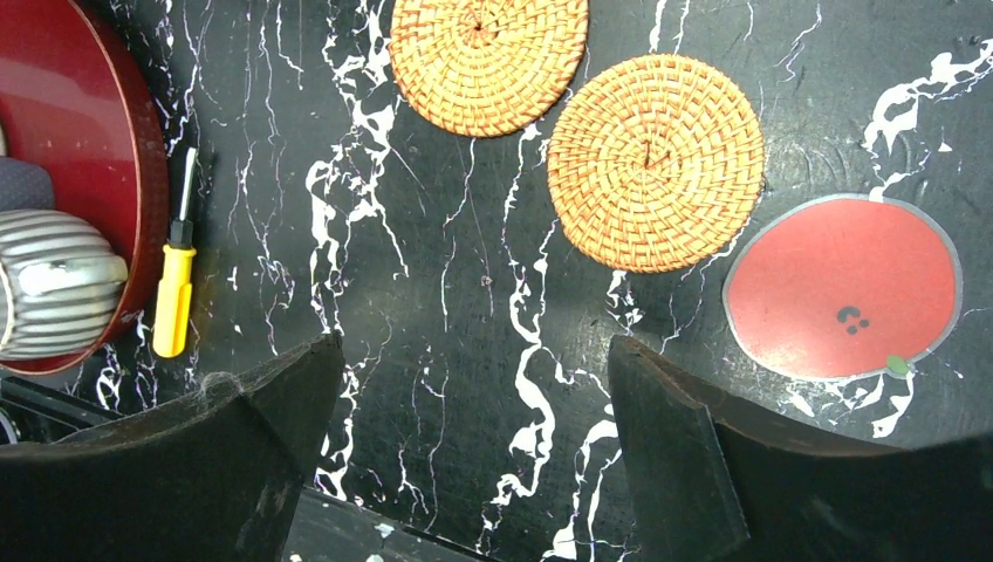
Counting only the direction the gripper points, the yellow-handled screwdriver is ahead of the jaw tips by 140 mm.
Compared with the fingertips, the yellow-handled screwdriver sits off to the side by 210 mm left.
